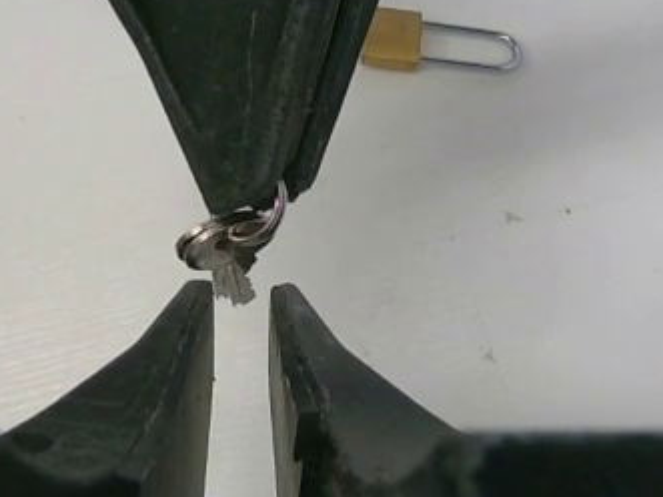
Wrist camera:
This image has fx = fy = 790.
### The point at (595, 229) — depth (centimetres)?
34 centimetres

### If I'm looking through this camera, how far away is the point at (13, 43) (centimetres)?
37 centimetres

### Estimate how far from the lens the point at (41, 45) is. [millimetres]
366 millimetres

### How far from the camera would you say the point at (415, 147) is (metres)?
0.35 metres

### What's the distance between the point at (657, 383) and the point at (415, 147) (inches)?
5 inches

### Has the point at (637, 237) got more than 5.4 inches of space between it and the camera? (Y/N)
Y

